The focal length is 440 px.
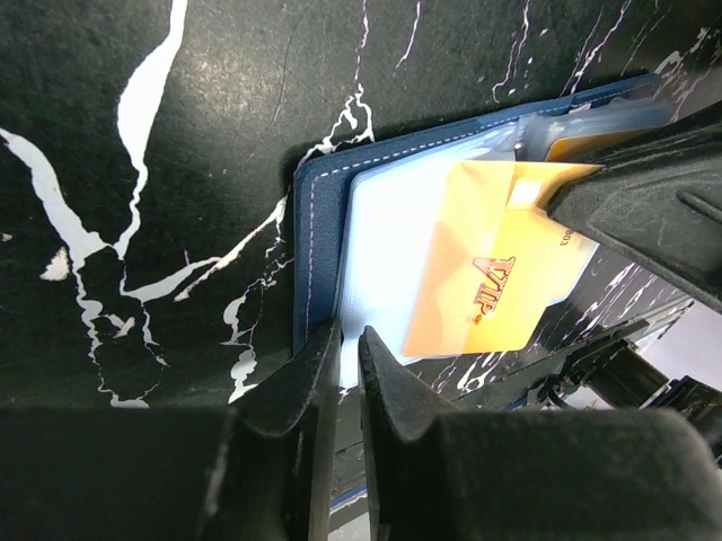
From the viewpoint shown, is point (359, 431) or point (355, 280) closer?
point (355, 280)

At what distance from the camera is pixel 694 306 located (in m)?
0.664

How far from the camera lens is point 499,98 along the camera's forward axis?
0.421 feet

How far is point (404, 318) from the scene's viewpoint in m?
0.152

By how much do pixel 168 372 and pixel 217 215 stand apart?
51mm

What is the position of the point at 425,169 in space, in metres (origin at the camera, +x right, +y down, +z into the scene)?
(0.019, -0.028, 0.117)

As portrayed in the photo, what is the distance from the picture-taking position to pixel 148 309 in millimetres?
104

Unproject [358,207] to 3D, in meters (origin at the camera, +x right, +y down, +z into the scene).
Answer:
(0.001, -0.017, 0.112)

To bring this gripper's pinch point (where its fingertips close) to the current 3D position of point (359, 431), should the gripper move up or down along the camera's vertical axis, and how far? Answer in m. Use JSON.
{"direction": "down", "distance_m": 0.063}

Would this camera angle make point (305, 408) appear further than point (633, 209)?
No

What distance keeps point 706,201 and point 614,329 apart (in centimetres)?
38.8

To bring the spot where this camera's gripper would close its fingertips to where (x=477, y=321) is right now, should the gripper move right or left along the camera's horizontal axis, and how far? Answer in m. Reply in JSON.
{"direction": "right", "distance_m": 0.051}

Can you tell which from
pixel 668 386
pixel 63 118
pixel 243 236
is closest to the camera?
pixel 63 118

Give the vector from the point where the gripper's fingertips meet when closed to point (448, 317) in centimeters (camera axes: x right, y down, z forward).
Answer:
(3.7, -0.3, 1.5)

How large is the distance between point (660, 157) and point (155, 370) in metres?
0.154

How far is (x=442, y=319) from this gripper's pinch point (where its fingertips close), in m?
0.038

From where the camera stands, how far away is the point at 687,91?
198 mm

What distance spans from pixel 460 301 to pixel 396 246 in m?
0.046

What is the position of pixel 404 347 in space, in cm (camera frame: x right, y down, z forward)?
(1.9, 2.7, 16.4)

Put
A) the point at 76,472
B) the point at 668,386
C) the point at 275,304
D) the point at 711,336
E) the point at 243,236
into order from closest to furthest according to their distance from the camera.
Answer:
the point at 76,472, the point at 243,236, the point at 275,304, the point at 668,386, the point at 711,336

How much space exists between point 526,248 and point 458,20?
0.265 feet

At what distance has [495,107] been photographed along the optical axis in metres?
0.129

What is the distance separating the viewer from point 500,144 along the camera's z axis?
133mm

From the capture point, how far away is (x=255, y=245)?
0.111 m

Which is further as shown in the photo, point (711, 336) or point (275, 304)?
point (711, 336)

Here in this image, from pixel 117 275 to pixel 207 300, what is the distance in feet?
0.078

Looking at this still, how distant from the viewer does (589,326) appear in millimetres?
385
